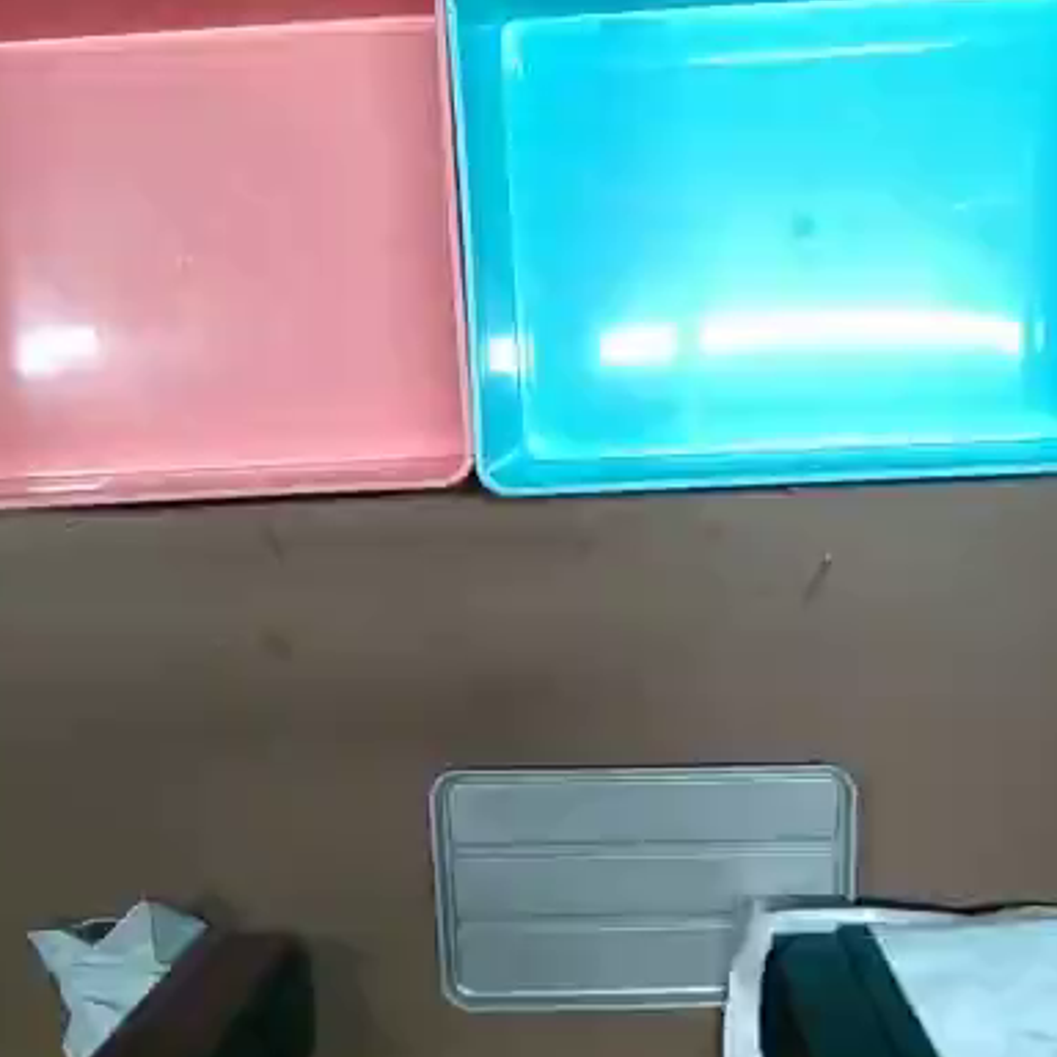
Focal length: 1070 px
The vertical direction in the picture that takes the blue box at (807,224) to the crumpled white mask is down.
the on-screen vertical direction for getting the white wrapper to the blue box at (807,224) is up
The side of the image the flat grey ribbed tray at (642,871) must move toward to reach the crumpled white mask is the left.
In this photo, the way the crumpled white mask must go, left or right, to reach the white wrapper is right.
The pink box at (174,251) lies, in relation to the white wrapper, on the left side of it in the image.
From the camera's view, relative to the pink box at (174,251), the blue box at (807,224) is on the right.
